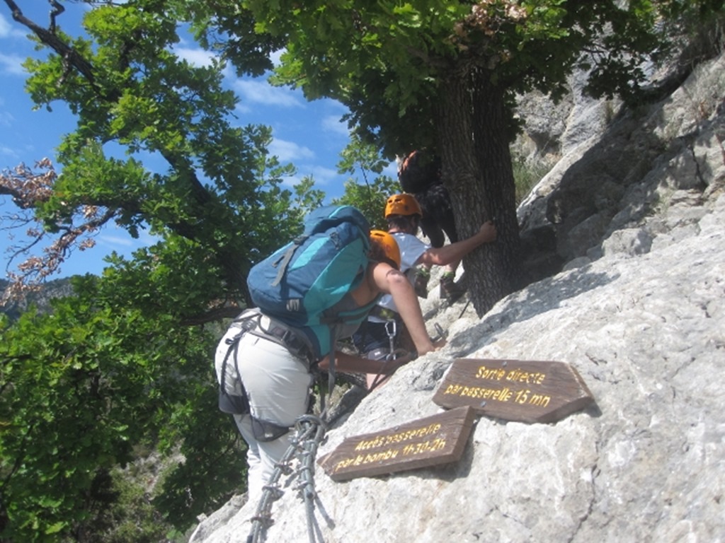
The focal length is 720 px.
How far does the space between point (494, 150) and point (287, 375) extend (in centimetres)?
394

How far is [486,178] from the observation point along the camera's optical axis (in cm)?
734

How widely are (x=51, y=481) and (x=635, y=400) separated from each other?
5677 millimetres

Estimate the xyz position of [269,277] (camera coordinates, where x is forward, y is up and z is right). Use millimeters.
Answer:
(4457, -37, -576)

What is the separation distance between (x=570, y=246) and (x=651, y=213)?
1.04 m

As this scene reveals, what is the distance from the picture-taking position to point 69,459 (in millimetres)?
6895

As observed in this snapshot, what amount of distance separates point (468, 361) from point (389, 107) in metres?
4.49

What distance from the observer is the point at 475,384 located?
3689 mm

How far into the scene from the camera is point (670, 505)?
279 centimetres

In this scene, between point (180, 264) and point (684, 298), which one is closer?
point (684, 298)

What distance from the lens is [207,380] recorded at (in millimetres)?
8445

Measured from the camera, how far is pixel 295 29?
5.11m

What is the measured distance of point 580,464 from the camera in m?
3.09

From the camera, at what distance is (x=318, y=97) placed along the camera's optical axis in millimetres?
6441

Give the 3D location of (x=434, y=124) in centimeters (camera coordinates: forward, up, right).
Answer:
(765, 156, 76)

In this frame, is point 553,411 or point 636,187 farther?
point 636,187

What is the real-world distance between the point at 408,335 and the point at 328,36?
2.51 m

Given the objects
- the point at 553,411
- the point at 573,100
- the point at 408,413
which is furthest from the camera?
the point at 573,100

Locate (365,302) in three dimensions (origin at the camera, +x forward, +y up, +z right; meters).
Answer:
(4.71, -0.20, 0.02)

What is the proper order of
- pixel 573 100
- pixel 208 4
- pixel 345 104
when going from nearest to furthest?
1. pixel 208 4
2. pixel 345 104
3. pixel 573 100

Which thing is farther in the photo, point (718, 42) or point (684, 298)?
point (718, 42)

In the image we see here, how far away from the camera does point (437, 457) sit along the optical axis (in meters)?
3.36

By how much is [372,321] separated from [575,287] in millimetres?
1694
